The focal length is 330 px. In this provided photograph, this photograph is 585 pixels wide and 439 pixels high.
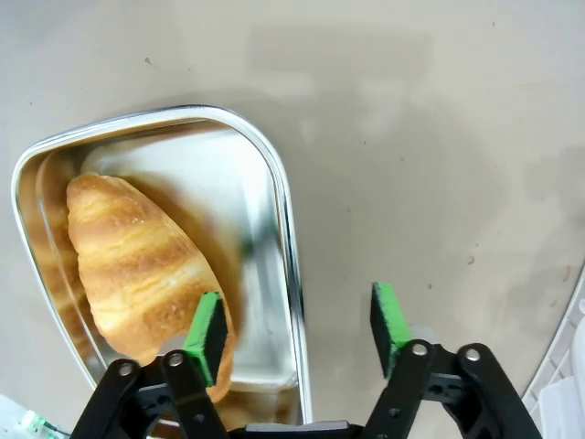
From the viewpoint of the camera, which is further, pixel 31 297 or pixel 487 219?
pixel 31 297

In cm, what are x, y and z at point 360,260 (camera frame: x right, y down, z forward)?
(3.5, 1.7, 16.7)

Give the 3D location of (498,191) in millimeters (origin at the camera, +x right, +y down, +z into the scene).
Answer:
(104, -18, 146)

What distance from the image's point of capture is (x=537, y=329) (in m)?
0.176

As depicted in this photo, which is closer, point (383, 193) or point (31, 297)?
point (383, 193)

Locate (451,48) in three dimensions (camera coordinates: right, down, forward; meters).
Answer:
(0.071, -0.080, 0.123)

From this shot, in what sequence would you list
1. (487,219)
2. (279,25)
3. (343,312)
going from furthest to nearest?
1. (343,312)
2. (487,219)
3. (279,25)

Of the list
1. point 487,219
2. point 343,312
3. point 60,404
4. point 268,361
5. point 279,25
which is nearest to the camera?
point 279,25

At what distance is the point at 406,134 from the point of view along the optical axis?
5.55 inches

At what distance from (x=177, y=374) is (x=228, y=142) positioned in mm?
103

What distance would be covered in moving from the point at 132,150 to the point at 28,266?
0.144 metres

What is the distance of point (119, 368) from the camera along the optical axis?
0.293ft

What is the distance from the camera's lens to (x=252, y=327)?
7.47 inches

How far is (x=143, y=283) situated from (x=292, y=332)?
8.9 cm

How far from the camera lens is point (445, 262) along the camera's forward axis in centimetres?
16.3

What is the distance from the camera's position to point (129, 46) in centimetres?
13.4

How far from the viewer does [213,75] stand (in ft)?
0.453

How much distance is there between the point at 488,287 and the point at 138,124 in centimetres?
20.3

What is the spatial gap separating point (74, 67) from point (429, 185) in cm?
19.5

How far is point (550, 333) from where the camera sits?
17.7 cm

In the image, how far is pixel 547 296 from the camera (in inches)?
6.53

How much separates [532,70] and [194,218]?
0.617ft

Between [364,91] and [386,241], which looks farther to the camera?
[386,241]
